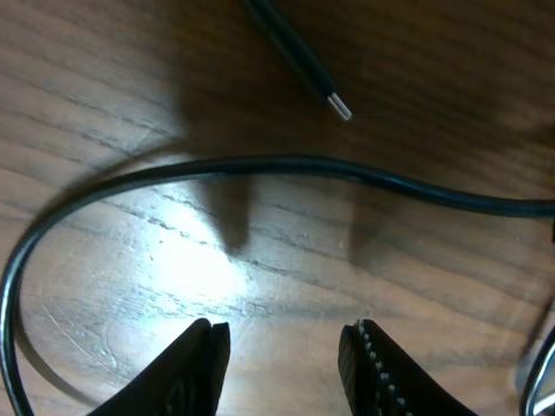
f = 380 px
(1) What's the camera depth reading for the worktop @ [87, 68] (cm)? Round it.
Solution: 9 centimetres.
(2) Could you estimate how far point [102, 185] is from the camera (cm)? Round it.
Solution: 10 centimetres.
(3) What distance is there between point [320, 30] and point [238, 222] (cm)? Round it.
Solution: 5 centimetres.
(4) When you look at this photo, can you tell me which of the two, point [320, 30] or point [539, 258], is positioned farther away from the camera that took it?
Solution: Point [539, 258].
(5) Less than 5 centimetres from the camera: is that where point [68, 205] is?
Solution: No.
